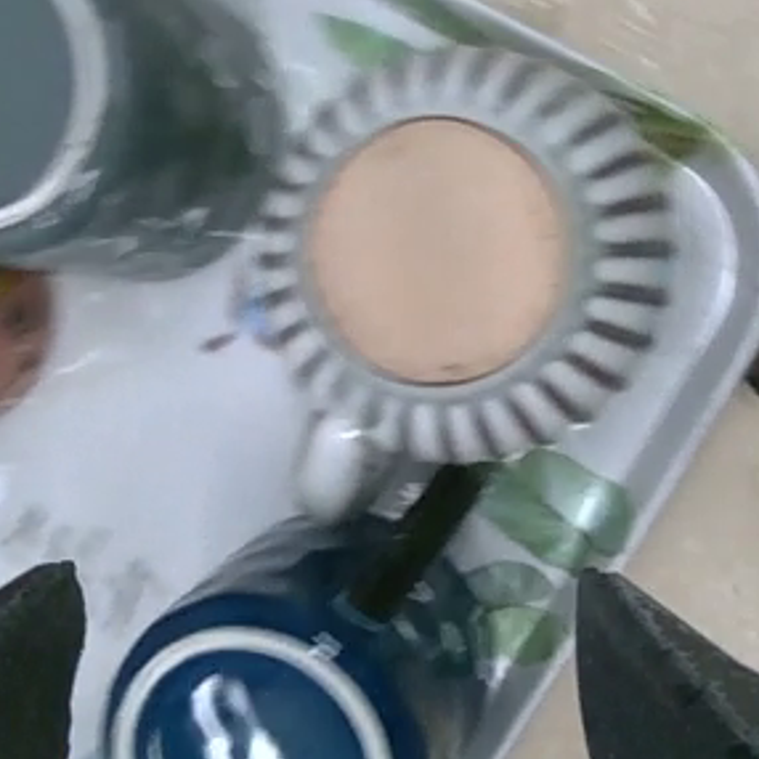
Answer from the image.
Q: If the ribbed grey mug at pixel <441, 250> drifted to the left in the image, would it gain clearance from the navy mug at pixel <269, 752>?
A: no
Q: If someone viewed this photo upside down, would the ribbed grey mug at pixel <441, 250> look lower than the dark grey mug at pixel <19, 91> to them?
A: no
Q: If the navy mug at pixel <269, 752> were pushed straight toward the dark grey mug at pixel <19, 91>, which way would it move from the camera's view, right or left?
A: left
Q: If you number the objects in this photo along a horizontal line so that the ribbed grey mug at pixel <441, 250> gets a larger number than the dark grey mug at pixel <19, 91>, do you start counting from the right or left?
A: left
